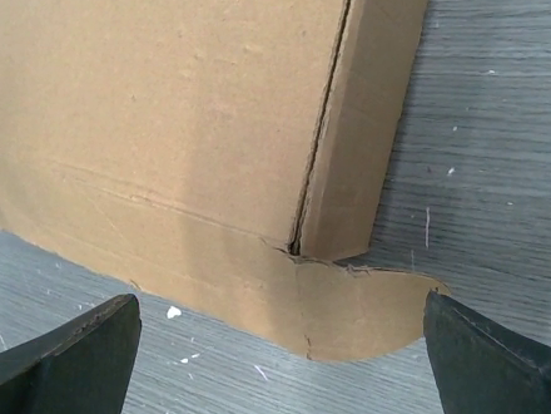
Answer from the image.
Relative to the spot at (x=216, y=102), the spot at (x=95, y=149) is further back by 0.032 m.
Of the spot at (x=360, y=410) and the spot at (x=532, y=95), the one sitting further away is the spot at (x=360, y=410).
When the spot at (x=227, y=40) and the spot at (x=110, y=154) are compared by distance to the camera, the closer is the spot at (x=227, y=40).
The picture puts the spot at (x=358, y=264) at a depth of 0.224 m.
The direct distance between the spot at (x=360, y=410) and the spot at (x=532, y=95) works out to 0.153 m.
